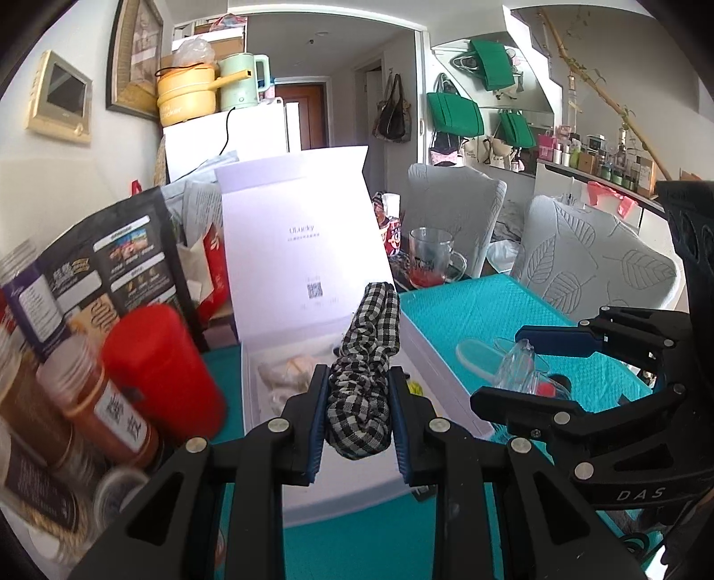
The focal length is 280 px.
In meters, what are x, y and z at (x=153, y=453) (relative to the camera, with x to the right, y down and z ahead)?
(-0.176, 0.132, 0.163)

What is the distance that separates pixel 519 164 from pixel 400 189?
119.1 centimetres

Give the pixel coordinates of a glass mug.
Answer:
[431, 259]

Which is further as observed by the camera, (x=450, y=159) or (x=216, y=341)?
(x=450, y=159)

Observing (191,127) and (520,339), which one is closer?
(520,339)

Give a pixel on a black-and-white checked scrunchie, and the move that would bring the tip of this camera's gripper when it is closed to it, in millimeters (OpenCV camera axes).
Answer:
(364,357), offset (4, -11, -15)

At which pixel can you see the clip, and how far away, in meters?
(513, 362), 0.131 meters

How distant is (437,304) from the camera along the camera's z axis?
0.46 m

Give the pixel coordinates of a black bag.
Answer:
(112, 263)

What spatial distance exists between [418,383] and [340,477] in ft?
0.51

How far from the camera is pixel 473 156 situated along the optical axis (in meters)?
1.88

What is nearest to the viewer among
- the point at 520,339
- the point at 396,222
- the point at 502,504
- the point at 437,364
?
the point at 502,504

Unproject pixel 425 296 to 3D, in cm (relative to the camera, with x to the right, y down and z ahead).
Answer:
(12.7, -1.1, 48.4)

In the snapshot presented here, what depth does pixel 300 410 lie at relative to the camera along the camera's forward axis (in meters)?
0.09

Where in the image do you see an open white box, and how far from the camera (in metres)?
[437, 357], 0.298 metres

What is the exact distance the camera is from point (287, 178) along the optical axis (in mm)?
369

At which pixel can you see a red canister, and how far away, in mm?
(165, 370), 202 mm

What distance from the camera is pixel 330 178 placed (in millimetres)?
388

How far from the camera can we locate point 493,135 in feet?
6.21

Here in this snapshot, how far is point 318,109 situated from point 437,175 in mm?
3245

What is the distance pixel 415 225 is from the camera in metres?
1.00

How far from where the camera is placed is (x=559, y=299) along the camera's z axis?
509 mm

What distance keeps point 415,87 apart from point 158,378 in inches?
86.46
